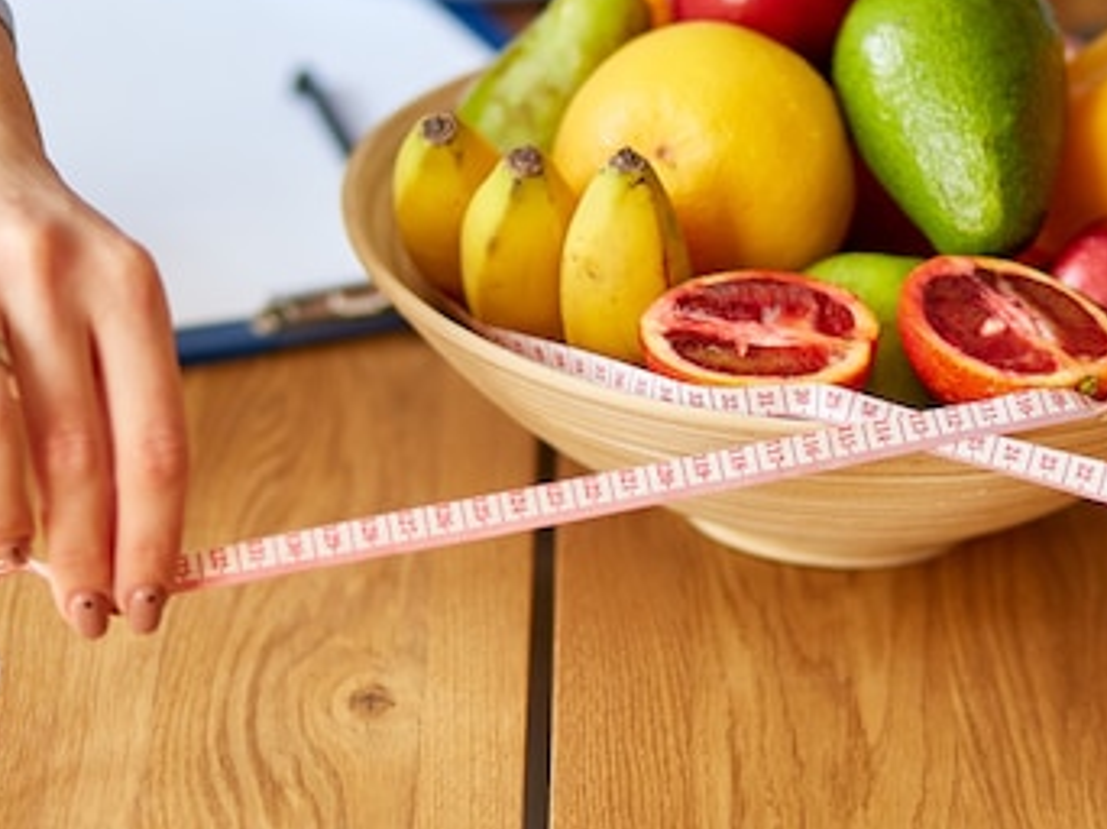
### I'd like to know which is nearer the camera: the fruit bowl @ x=781, y=506 or the blue clipboard @ x=341, y=299.
The fruit bowl

### Are the camera and the avocado @ x=956, y=95 separated by more than 31 inches?
Yep

### depth of the spot at pixel x=522, y=678
[inches] A rough figure will do.
~44 inches

